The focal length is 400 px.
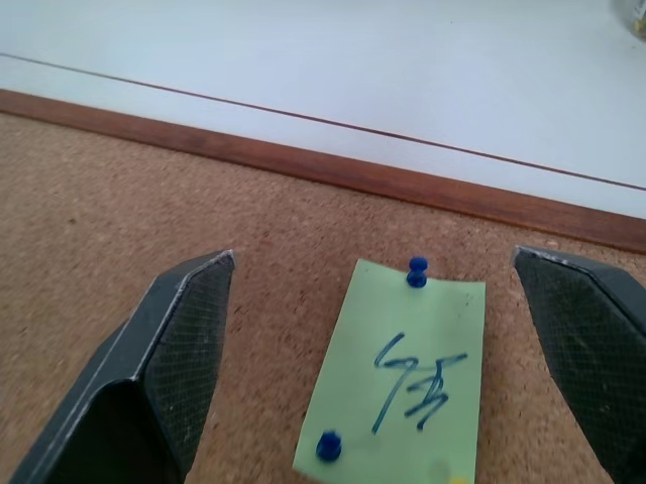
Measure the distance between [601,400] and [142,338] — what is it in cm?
7.8

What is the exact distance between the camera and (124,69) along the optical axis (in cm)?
27.0

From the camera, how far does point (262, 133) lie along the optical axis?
221 millimetres

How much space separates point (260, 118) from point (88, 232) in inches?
4.32

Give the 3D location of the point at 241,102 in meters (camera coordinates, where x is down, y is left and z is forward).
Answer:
(-0.084, 0.047, 0.240)

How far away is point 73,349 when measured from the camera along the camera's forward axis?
0.492 feet

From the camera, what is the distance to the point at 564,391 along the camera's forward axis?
79 mm

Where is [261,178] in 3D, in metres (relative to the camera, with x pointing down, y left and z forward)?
(-0.031, 0.028, 0.196)

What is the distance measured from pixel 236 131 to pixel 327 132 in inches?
2.02

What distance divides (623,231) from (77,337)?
22.3 centimetres

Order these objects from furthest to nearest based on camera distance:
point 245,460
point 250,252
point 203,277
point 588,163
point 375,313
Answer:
point 588,163 → point 250,252 → point 375,313 → point 245,460 → point 203,277

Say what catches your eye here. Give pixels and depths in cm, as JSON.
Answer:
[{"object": "green note", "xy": [399, 378], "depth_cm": 13.6}]

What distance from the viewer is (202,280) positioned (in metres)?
0.082

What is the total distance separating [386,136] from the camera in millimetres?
214

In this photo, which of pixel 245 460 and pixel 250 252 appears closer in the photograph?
pixel 245 460

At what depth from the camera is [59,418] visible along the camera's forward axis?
0.051 m

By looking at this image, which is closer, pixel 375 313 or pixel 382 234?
pixel 375 313

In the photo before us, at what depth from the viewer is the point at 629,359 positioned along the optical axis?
0.063 meters
